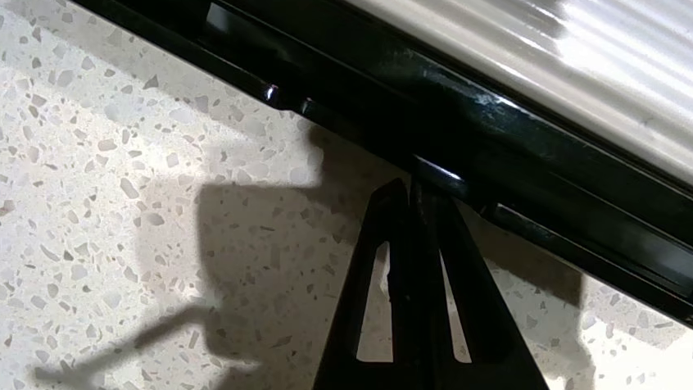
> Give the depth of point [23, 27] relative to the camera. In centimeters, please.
Maybe 16.6 centimeters.
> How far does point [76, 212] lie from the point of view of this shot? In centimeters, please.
Roughly 17.0 centimeters from the viewpoint.
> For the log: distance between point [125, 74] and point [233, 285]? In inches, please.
I'd say 2.8 inches.
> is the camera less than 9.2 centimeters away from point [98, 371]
Nope
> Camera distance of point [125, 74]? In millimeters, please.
Approximately 165 millimeters.
